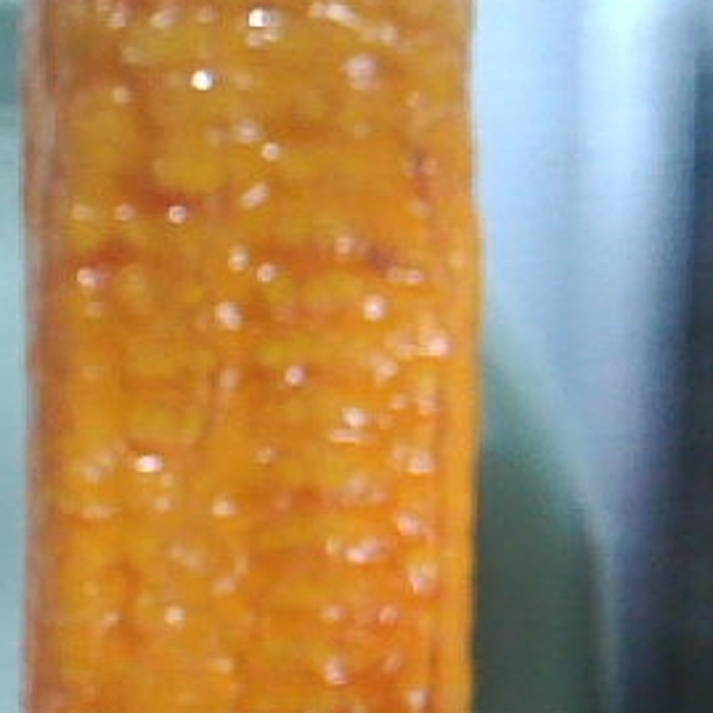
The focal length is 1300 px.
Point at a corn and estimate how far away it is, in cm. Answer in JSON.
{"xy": [255, 292], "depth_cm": 9.8}
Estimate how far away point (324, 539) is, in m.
0.099
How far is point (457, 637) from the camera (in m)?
0.105
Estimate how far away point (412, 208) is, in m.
0.100
